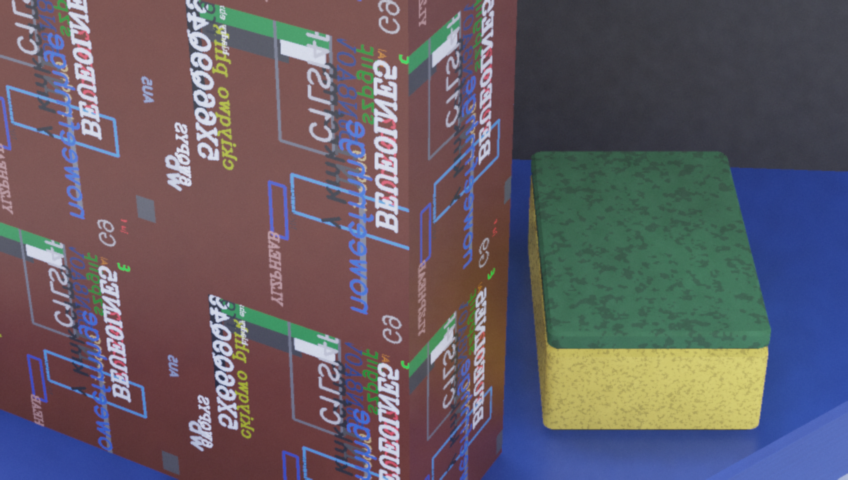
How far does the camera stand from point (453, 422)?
483 mm

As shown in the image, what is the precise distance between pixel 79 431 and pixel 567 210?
0.154 metres

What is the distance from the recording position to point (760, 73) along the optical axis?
0.623m

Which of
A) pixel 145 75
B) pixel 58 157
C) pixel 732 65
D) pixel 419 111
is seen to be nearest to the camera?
pixel 419 111

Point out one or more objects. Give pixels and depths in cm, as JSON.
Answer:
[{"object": "sponge", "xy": [644, 293], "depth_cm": 52.5}]

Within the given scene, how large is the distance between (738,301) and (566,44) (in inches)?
5.28

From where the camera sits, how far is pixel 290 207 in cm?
44.0

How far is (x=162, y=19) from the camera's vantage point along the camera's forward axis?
429 mm

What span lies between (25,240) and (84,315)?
25 mm

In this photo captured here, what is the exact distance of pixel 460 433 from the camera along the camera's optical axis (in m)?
0.490

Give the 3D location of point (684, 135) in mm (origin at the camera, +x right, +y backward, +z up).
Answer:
(88, -638, 35)

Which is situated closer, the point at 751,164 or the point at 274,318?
the point at 274,318

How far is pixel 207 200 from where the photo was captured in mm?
452

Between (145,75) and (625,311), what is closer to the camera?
(145,75)

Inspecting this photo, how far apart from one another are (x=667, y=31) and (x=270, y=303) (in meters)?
0.212

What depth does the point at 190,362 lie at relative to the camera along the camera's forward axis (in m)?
0.486

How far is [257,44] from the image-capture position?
419 millimetres

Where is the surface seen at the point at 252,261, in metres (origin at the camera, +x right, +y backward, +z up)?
(-0.041, -0.455, -0.005)
